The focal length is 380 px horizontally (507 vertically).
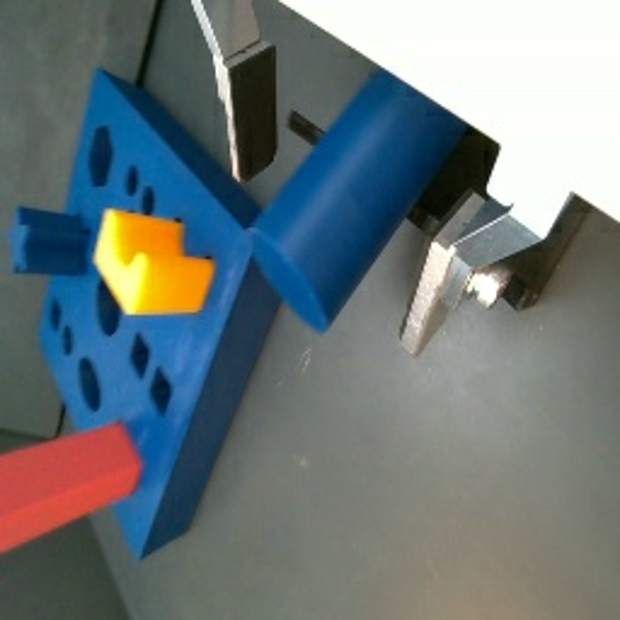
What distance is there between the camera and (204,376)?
258 millimetres

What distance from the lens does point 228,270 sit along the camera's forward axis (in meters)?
0.243

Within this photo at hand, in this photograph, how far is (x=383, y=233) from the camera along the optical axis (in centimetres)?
13.9

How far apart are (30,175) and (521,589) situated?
0.485 meters

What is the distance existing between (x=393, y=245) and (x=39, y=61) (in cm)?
35.6

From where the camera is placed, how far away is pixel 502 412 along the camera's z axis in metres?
0.200

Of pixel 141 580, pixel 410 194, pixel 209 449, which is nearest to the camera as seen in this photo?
pixel 410 194

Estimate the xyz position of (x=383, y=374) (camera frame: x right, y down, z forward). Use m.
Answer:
(0.051, 0.029, 0.238)

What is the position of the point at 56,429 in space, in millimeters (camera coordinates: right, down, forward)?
(-320, 115, 490)

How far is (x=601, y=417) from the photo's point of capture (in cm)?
17.6

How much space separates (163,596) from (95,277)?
0.794 feet

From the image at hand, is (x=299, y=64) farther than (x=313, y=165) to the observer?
Yes

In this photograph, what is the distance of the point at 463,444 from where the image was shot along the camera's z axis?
21.1 centimetres

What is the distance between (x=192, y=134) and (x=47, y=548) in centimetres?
37.5

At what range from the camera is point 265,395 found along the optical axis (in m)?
0.293

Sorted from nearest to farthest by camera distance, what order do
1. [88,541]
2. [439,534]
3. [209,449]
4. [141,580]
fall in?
[439,534], [209,449], [141,580], [88,541]

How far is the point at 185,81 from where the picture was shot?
0.340 m

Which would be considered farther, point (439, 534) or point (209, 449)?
point (209, 449)

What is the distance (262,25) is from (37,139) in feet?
0.822

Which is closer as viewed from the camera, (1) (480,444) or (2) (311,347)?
(1) (480,444)

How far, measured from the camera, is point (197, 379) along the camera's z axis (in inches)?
10.30

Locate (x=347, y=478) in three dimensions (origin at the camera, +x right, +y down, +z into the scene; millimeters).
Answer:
(30, 83, 253)

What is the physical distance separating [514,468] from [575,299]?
71 mm
